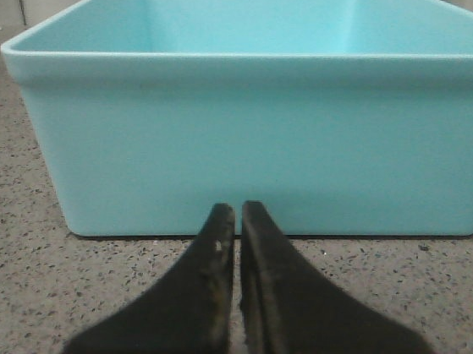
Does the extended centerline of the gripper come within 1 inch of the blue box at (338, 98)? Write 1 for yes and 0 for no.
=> 0
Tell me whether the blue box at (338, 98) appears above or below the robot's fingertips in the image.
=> above
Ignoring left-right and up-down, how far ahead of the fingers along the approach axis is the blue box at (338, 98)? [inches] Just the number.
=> 2.9
